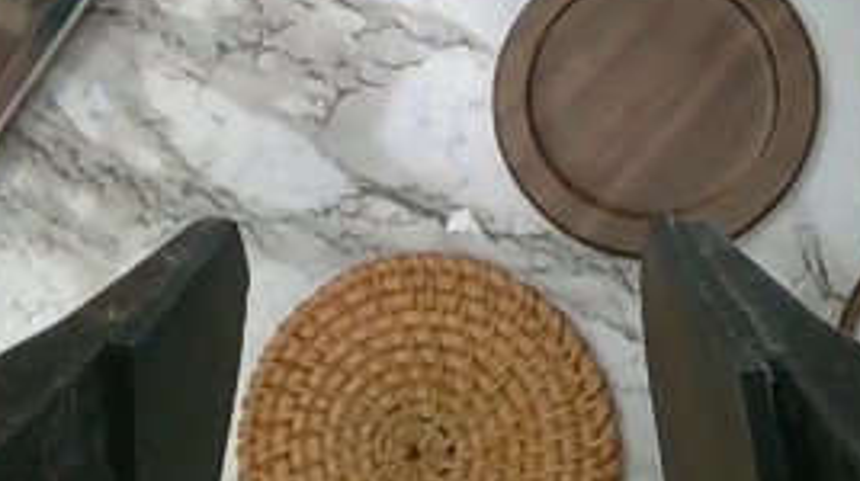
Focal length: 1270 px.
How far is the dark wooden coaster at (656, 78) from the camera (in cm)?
34.9
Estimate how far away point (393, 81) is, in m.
0.37
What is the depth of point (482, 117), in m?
0.36
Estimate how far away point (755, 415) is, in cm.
9.0
